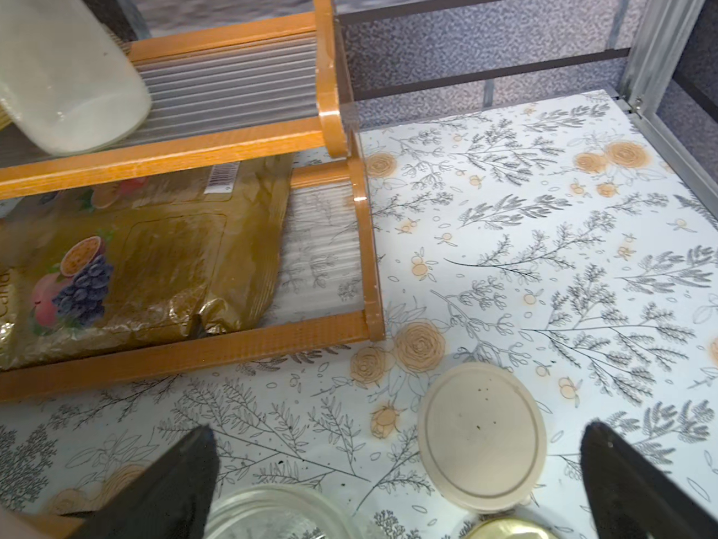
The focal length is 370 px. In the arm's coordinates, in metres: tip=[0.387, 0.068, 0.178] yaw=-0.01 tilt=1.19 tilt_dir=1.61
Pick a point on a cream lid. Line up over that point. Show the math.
Cream lid: at (483, 439)
Going straight down, the gripper lands at: (426, 524)
Error right in the image ≈ 0.039 m
Error up in the image ≈ 0.038 m
Image right, in the arm's axes = (cos(yaw), sin(yaw)) = (cos(-0.01), sin(-0.01)) = (1.000, -0.010)
Image up, in the arm's axes = (-sin(yaw), cos(yaw)) = (0.010, 1.000)
Move = error right × image right + error up × image up = 0.039 × (1.000, -0.010) + 0.038 × (0.010, 1.000) = (0.039, 0.038) m
Target = tip + move = (0.387, 0.068) + (0.039, 0.038) = (0.426, 0.106) m
Length of the move = √(0.039² + 0.038²) = 0.054 m
Lined up before the move (within 0.02 m)? 0.054 ≥ 0.02, so no
